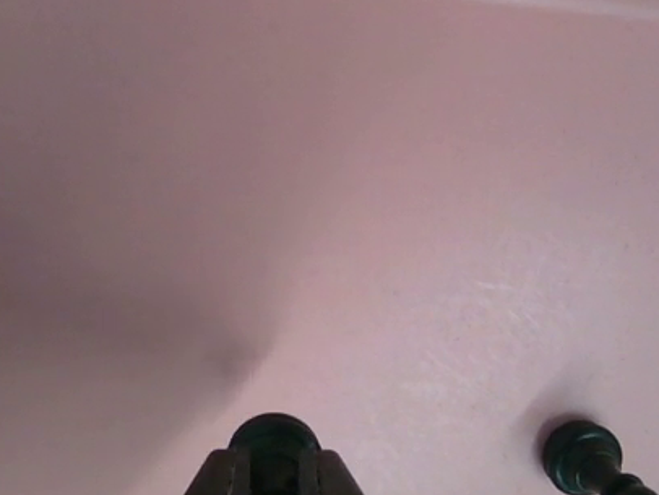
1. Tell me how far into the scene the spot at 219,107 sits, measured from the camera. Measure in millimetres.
112 mm.
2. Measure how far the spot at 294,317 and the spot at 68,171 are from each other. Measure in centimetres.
4.9 cm.
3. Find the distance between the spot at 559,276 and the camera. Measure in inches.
5.1 in.
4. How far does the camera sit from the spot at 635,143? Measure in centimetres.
12.7 cm.
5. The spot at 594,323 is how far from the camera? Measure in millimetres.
133 mm.
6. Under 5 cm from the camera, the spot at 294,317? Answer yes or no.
No.
